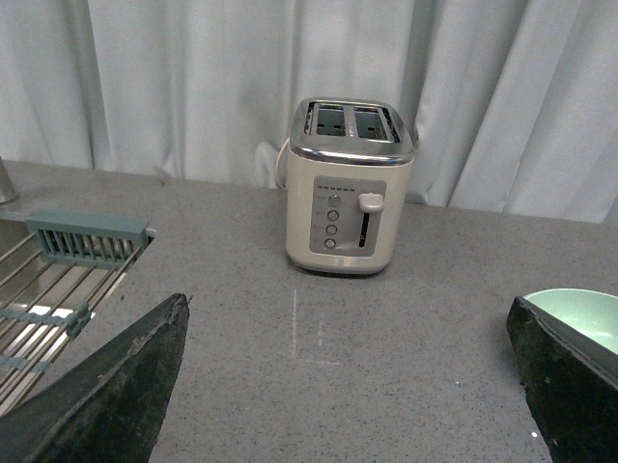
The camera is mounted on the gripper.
Q: lateral offset of the cream toaster at pixel 351,149 from the end effector's fingertips. Reply in plain English.

That's 1.5 inches right.

Along the line the hand is pointing, how far ahead of the fingertips does the cream toaster at pixel 351,149 lie? Reply in plain English.

Close to 13.8 inches.

